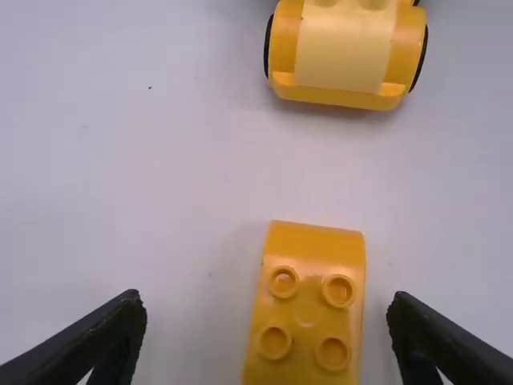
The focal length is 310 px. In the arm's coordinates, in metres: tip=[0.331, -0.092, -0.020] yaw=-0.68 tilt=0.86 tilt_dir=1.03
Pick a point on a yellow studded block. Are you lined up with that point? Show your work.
Yellow studded block: at (305, 333)
Going straight down, the gripper lands at: (264, 309)
Error right in the picture ~ 0.013 m
Error up in the picture ~ -0.006 m
Picture right, in the arm's axes = (cos(yaw), sin(yaw)) = (cos(-0.68), sin(-0.68)) = (0.778, -0.629)
Picture up, in the arm's axes = (-sin(yaw), cos(yaw)) = (0.629, 0.778)
Move = error right * picture right + error up * picture up = 0.013 * (0.778, -0.629) + (-0.006) * (0.629, 0.778) = (0.006, -0.013) m
New position = tip + move = (0.331, -0.092) + (0.006, -0.013) = (0.337, -0.105) m
Distance to move = sqrt(0.006**2 + (-0.013)**2) = 0.014 m
Lined up (within 0.02 m)? 0.014 < 0.02, so yes
